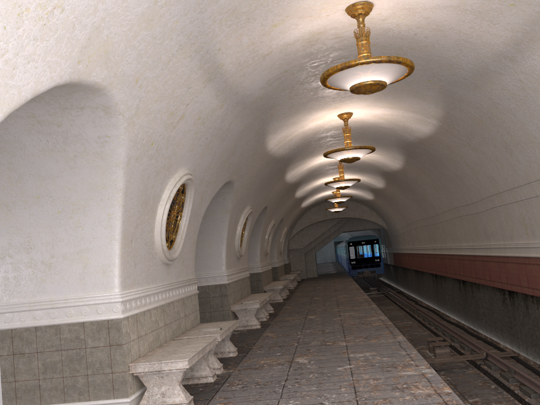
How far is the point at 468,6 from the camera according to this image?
5.95 m

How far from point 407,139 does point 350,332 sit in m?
4.80

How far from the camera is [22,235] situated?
5.78 meters

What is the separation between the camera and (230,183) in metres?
10.5

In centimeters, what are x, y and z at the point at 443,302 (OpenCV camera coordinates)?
(567, 327, 1847)

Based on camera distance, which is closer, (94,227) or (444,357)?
(94,227)

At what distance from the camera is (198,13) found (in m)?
4.88

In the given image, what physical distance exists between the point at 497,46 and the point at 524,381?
5.30m

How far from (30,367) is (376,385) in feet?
11.5

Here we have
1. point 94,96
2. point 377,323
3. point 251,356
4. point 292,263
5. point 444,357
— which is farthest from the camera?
point 292,263

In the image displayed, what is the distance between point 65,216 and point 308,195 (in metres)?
17.7

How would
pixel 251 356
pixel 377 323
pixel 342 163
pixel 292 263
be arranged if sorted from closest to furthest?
pixel 251 356 < pixel 377 323 < pixel 342 163 < pixel 292 263

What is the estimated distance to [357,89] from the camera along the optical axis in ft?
19.9

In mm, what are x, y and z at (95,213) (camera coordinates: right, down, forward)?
(-1722, 106, 5665)

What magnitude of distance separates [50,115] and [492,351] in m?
10.3

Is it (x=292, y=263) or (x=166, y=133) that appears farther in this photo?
(x=292, y=263)

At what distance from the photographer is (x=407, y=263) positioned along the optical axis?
25079 mm

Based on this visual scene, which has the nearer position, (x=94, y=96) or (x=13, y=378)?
(x=94, y=96)

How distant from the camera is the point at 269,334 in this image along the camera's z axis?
10.5 m

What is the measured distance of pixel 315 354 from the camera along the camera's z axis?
7.95 m

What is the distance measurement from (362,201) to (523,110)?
68.0 feet

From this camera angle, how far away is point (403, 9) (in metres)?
6.29

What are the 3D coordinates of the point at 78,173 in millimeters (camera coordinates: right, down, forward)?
(-1817, -277, 5469)
